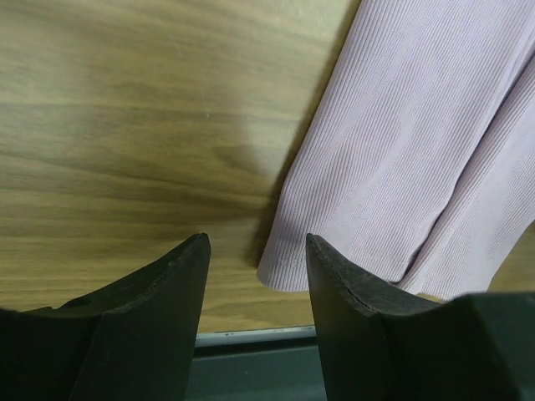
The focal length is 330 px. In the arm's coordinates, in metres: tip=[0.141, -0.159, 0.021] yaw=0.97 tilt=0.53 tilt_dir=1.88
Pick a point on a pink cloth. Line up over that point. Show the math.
Pink cloth: at (411, 175)
Where the gripper would land: (246, 223)
Error right in the image: about 0.094 m
Error up in the image: about 0.015 m
Image right, in the arm's axes = (cos(yaw), sin(yaw)) = (cos(0.97), sin(0.97)) = (0.565, 0.825)
Image up, in the arm's axes = (-sin(yaw), cos(yaw)) = (-0.825, 0.565)
Move = error right * image right + error up * image up = 0.094 * (0.565, 0.825) + 0.015 * (-0.825, 0.565) = (0.041, 0.086) m
Target = tip + move = (0.141, -0.159) + (0.041, 0.086) = (0.182, -0.073) m
Length of the move = sqrt(0.041^2 + 0.086^2) = 0.095 m
Lined up to begin with (within 0.02 m)? 0.095 >= 0.02, so no
